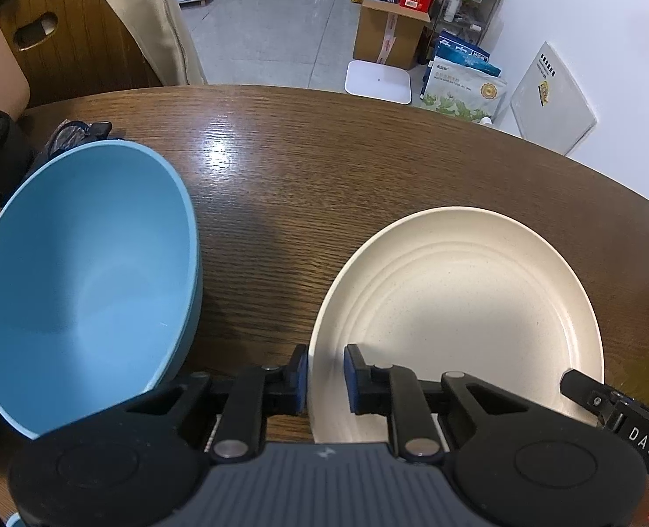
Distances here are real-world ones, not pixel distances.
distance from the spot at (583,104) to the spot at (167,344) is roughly 1.03 m
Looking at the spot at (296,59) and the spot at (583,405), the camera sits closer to the spot at (583,405).
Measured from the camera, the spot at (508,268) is 0.19 m away.
